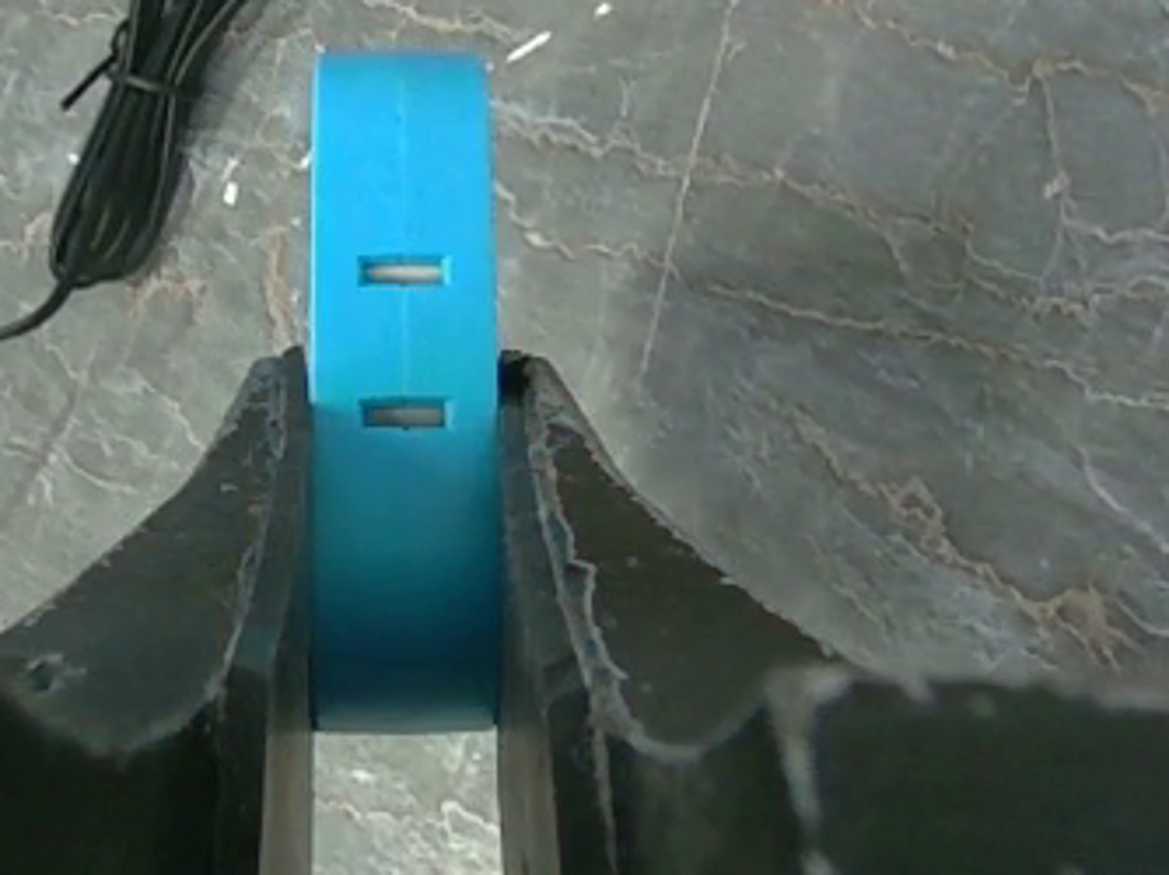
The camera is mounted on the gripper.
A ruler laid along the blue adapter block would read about 0.06 m.
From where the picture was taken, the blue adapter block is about 0.13 m away.
